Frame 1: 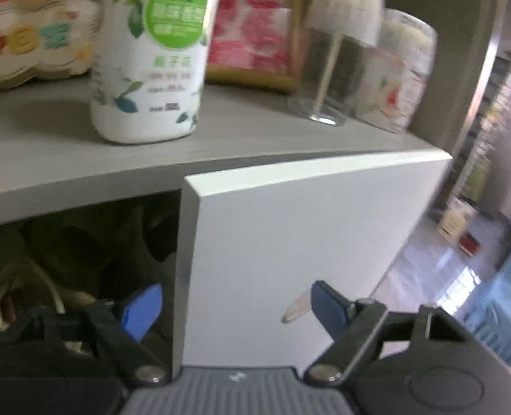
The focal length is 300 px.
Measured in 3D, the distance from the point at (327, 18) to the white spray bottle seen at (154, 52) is 184 mm.
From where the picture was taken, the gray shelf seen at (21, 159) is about 125 mm away.
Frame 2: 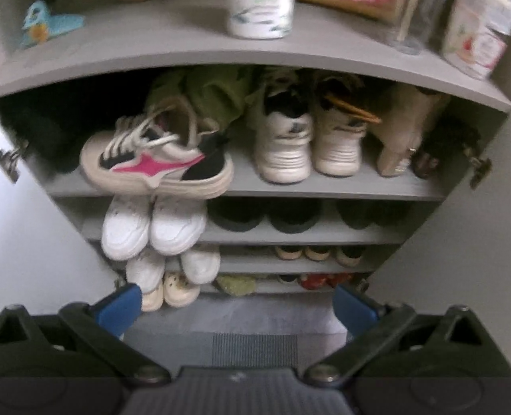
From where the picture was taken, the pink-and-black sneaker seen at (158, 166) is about 400 mm away.
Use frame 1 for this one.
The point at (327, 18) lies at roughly 233 mm from the camera.
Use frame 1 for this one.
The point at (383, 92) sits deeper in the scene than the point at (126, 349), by 244 mm.
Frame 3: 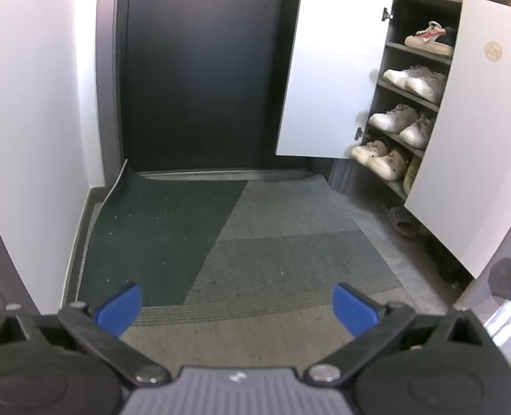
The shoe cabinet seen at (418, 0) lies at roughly 785 mm from the camera.
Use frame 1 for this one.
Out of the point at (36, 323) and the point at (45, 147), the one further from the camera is the point at (45, 147).
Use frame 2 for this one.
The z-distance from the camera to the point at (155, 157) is 394 mm.
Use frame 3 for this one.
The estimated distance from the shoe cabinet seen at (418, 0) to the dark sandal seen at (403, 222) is 909 mm.
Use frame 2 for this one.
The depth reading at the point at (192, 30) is 304 mm.
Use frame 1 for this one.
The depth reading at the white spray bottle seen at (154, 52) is 134 mm.
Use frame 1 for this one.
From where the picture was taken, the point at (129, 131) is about 155 mm away.
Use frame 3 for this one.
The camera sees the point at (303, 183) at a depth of 1321 mm.
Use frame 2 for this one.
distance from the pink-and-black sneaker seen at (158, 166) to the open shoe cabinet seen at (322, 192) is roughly 255 mm
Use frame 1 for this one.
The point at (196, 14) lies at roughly 133 mm from the camera.
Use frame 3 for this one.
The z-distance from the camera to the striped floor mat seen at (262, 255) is 905 mm.
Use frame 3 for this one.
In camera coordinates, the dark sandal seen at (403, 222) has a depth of 1144 mm.
